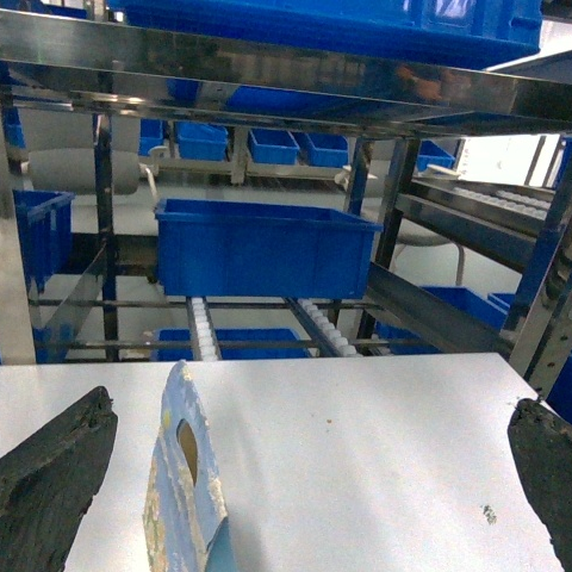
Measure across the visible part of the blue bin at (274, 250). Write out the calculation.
True size: about 44.7 cm
Endpoints: (158, 246), (369, 255)
Size in pixels = sqrt((369 - 158)^2 + (255 - 246)^2) = 211 px
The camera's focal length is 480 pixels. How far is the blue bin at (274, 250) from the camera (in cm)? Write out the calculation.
Distance from the camera = focal length * true size / size in pixels = 480 * 44.7 / 211 = 101.7 cm
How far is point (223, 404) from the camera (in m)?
0.515
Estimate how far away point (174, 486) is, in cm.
30.2
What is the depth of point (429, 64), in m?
0.445
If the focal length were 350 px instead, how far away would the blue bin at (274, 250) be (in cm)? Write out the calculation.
Distance from the camera = focal length * true size / size in pixels = 350 * 44.7 / 211 = 74.1 cm
